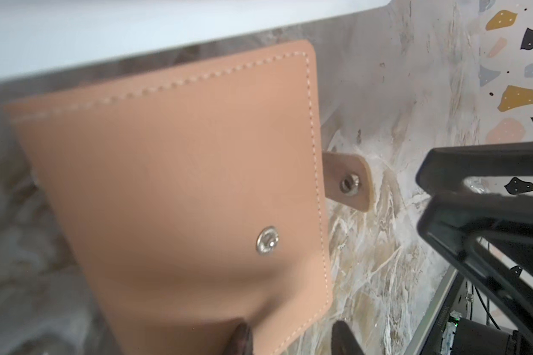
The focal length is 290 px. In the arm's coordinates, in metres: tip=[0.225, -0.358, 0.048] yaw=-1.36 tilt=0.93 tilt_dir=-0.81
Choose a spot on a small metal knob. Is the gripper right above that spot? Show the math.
Small metal knob: pixel (269, 238)
Where the gripper would land: (271, 326)
Gap right in the picture ≈ -0.006 m
Gap up in the picture ≈ 0.031 m
Picture right, in the arm's axes = (cos(yaw), sin(yaw)) = (cos(-1.36), sin(-1.36)) = (0.209, -0.978)
Picture up, in the arm's axes = (-sin(yaw), cos(yaw)) = (0.978, 0.209)
Move = gap right × picture right + gap up × picture up = -0.006 × (0.209, -0.978) + 0.031 × (0.978, 0.209) = (0.029, 0.012) m
Target = tip + move = (0.225, -0.358) + (0.029, 0.012) = (0.254, -0.346) m
Length of the move = √(0.029² + 0.012²) = 0.031 m
Lined up (within 0.02 m)? 0.031 ≥ 0.02, so no
